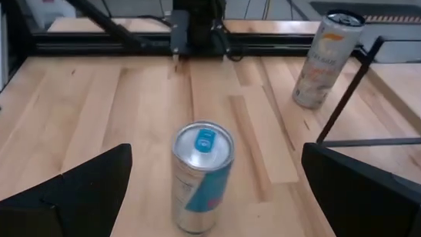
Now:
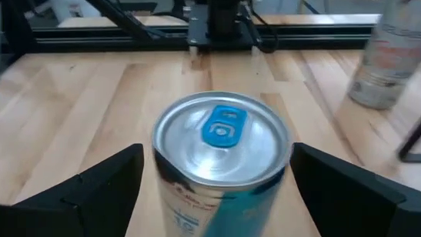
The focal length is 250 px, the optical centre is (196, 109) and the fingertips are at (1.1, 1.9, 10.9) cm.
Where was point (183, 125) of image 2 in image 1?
[186, 141]
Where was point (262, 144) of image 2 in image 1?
[222, 149]
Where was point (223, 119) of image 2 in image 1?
[204, 137]
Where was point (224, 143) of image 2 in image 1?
[205, 150]
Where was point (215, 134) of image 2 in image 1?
[201, 145]
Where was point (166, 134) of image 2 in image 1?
[177, 144]
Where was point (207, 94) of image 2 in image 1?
[198, 123]
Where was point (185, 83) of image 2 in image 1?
[171, 87]
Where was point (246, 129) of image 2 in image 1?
[215, 142]
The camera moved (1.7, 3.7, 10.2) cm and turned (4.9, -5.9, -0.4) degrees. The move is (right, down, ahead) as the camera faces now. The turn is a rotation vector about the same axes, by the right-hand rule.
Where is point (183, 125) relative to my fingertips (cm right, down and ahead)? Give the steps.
Same point in image 1: (186, 141)
Lens distortion: small
With the camera's turn undone = (186, 141) rotated by (-4.9, 5.9, 0.4) degrees = (212, 163)
Disparity in y = 163 - 125 = 38 px
Pixels from centre = 163 - 109 = 54 px
Depth = (focal length * move down - pixels from centre * move ahead) / disparity = (250 * 3.7 - 54 * 10.2) / 38 = (925 - 550.8) / 38 = 374.2 / 38 = 9.8 cm
Right of the camera = (x - centre x) * depth / focal length = (183 - 196) * 9.8 / 250 = -0.5 cm
Down from the camera = (y - centre y) * depth / focal length = (125 - 109) * 9.8 / 250 = 0.6 cm
From the fingertips = (right, down, depth) - fingertips = (-0.5, 0.6, 9.8) - (1.1, 1.9, 10.9) = (-1.6, -1.3, -1.1) cm
Would closing now pinch that exact spot? maybe
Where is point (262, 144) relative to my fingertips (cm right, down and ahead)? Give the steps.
Same point in image 1: (222, 149)
Lens distortion: small
With the camera's turn undone = (222, 149) rotated by (-4.9, 5.9, 0.4) degrees = (249, 172)
Disparity in y = 172 - 144 = 28 px
Pixels from centre = 172 - 109 = 63 px
Depth = (focal length * move down - pixels from centre * move ahead) / disparity = (250 * 3.7 - 63 * 10.2) / 28 = (925 - 642.6) / 28 = 282.4 / 28 = 10.1 cm
Right of the camera = (x - centre x) * depth / focal length = (262 - 196) * 10.1 / 250 = 2.7 cm
Down from the camera = (y - centre y) * depth / focal length = (144 - 109) * 10.1 / 250 = 1.4 cm
From the fingertips = (right, down, depth) - fingertips = (2.7, 1.4, 10.1) - (1.1, 1.9, 10.9) = (1.6, -0.5, -0.8) cm
Would closing now pinch that exact spot? yes
